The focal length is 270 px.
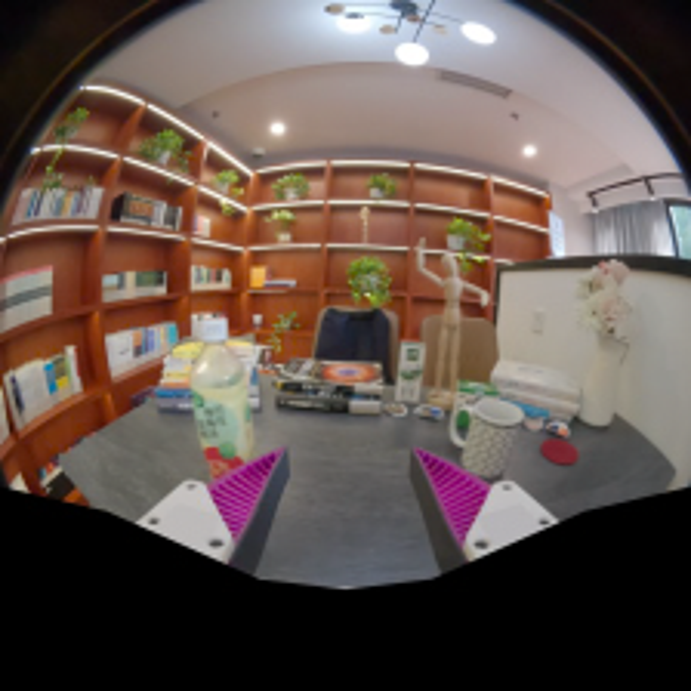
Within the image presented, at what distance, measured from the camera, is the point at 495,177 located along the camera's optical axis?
1.972m

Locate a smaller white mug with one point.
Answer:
(470, 417)

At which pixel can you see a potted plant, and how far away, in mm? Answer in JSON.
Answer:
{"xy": [365, 285], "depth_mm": 2356}

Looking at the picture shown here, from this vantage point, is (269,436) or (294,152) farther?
(294,152)

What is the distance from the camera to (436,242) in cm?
236.5

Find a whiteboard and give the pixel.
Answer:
(593, 340)

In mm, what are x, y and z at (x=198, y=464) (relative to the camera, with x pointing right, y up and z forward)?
(-218, -177, 324)

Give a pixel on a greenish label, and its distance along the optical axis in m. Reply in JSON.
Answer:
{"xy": [220, 417], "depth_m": 0.260}

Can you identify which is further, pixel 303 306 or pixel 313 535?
pixel 303 306

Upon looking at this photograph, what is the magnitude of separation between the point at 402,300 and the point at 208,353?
2.390 m

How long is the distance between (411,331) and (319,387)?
2134 millimetres

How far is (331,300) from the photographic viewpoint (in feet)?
8.592

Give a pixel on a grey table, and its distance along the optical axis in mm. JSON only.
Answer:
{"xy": [340, 464], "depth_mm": 366}

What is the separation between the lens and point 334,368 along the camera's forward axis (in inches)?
25.59

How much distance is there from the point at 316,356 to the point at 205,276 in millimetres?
1581

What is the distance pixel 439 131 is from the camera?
163.3cm

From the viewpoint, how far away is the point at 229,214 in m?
2.180

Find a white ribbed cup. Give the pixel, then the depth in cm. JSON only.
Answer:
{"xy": [495, 433], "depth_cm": 30.0}

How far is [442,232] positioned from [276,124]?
185.6cm

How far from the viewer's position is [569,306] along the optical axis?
67.9cm

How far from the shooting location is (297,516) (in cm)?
25.8

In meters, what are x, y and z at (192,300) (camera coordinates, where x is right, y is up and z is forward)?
(-1.347, 0.377, 2.056)

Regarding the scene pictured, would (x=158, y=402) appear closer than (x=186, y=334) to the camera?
Yes
